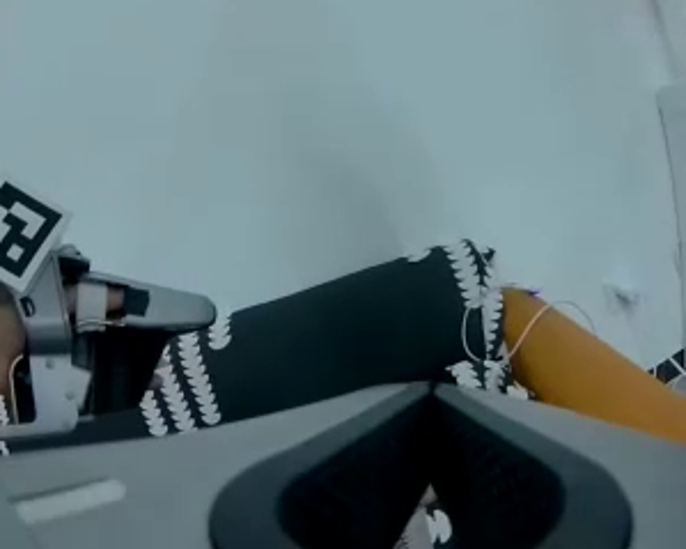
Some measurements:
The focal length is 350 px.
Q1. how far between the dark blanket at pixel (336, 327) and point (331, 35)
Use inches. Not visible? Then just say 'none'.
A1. The distance from the dark blanket at pixel (336, 327) to point (331, 35) is 20.4 inches.

